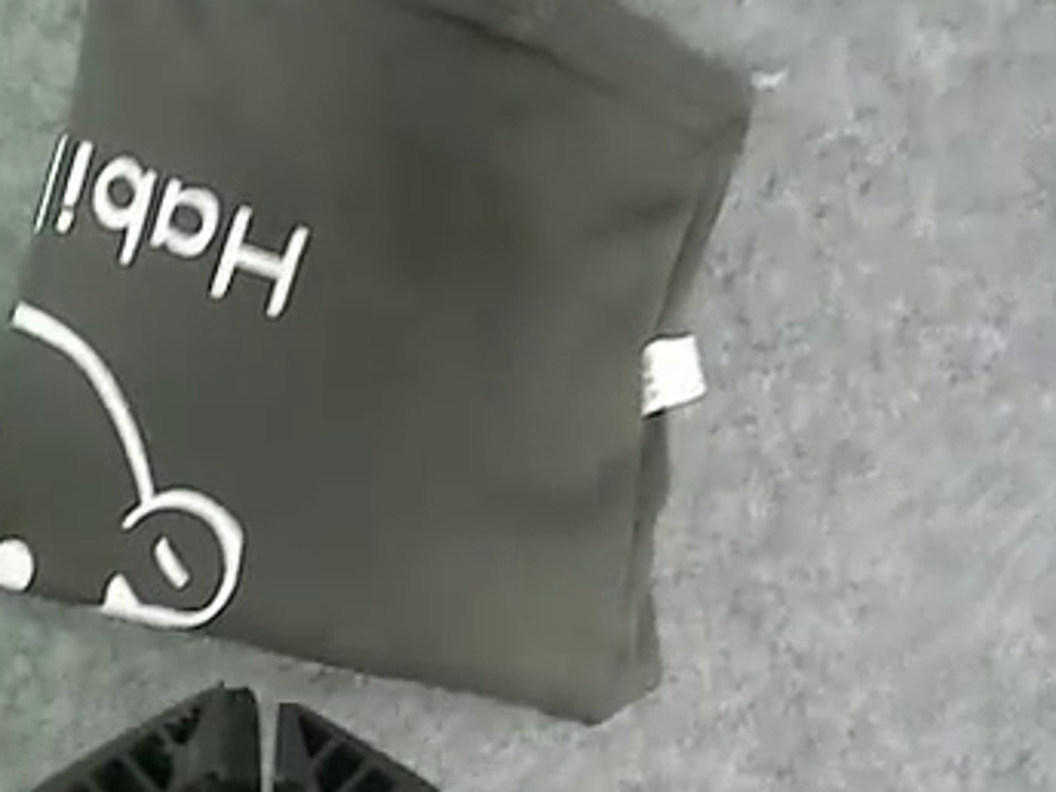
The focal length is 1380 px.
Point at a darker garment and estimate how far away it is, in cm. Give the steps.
Pixel: (388, 185)
Edge pixels: (45, 193), (669, 329)
Apparent span = √((669 - 45)² + (329 - 193)²) = 639 px
Real span ≈ 14.0 cm
Distance from the camera = focal length · real span / apparent span = 1380 · 14.0 / 639 = 30.2 cm
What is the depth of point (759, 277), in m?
0.350
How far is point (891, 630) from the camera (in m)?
0.357
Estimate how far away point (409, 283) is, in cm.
30.5
